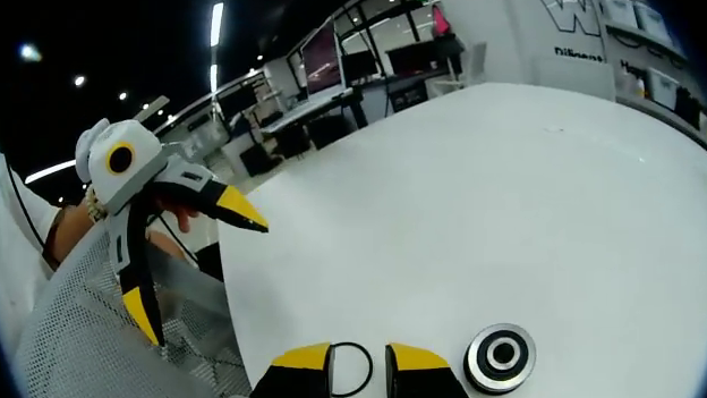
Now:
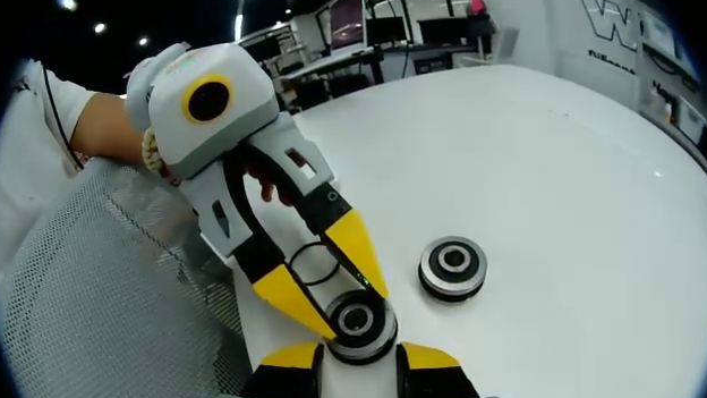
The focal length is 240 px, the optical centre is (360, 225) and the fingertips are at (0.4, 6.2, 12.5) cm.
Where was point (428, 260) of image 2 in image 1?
[476, 356]
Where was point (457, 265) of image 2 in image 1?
[506, 362]
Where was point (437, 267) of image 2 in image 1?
[486, 365]
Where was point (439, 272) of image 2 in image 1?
[487, 371]
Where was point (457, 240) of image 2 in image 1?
[501, 330]
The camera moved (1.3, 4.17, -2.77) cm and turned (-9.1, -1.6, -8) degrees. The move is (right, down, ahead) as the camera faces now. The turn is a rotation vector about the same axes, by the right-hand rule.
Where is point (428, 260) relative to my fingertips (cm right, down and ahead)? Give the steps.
Same point in image 1: (476, 356)
Lens distortion: too large to triangulate
Estimated depth ~ 14.0 cm
Right of the camera = (x - centre x) * depth / focal length = (428 - 360) * 14.0 / 240 = 4.0 cm
Down from the camera = (y - centre y) * depth / focal length = (260 - 225) * 14.0 / 240 = 2.0 cm
Offset = (right, down, depth) - fingertips = (4.0, 2.0, 14.0) - (0.4, 6.2, 12.5) = (3.6, -4.2, 1.5) cm
Would closing now pinch that exact spot? no
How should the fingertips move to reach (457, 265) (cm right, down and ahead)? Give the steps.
Same point in image 1: (506, 362)
Lens distortion: too large to triangulate
Estimated depth ~ 13.4 cm
Right of the camera ~ 5.8 cm
Down from the camera ~ 2.4 cm
Offset = (right, down, depth) - fingertips = (5.8, 2.4, 13.4) - (0.4, 6.2, 12.5) = (5.4, -3.8, 0.9) cm
Would closing now pinch that exact spot? no
